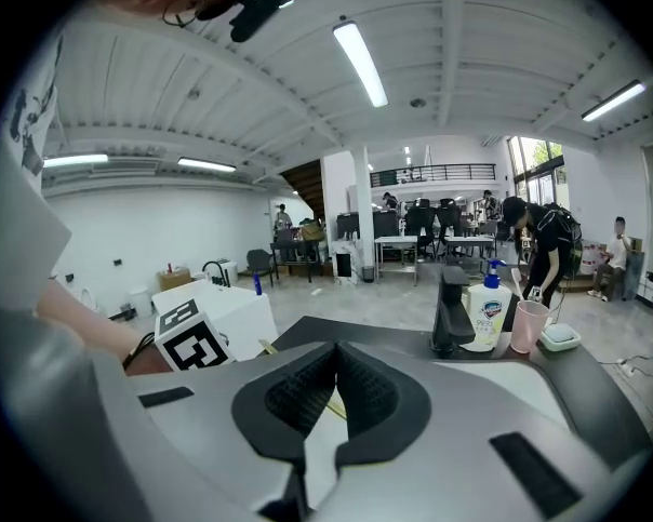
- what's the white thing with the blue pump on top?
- it's a pump bottle, probably hand soap.
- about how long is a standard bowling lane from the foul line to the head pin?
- 60 feet, about 18.3 metres
- Please verify whether the lens is less than 700 centimetres from the surface at (325,285). (Y/N)
- Y
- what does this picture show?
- a wide fisheye view from a gripper over a table with some bathroom items, in a large white workspace with people in the background.
- depth from camera for the spot at (453,307)
Use centimetres. A rough figure will do. Say it as you would aloud.
- twenty-six centimetres
- Find the distance between the surface at (463,133) and the camera. Use centimetres. A rough figure will do. Say it as you would aloud.
- one hundred ninety-five centimetres
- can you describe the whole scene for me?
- a gripper with dark jaws is in the foreground, near a dark table holding a pump bottle, a pink cup and a small soap dish. behind it is a big white room with desks, chairs and a few people, including someone in black leaning forward. long bright lights hang from the ceiling, and there's a railing on an upper level at the back.
